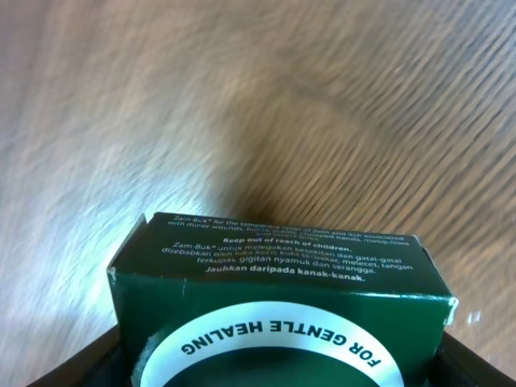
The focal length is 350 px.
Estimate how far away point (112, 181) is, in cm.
11.6
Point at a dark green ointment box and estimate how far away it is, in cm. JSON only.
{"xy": [259, 305], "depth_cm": 6.4}
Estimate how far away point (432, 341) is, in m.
0.07
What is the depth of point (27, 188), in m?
0.12
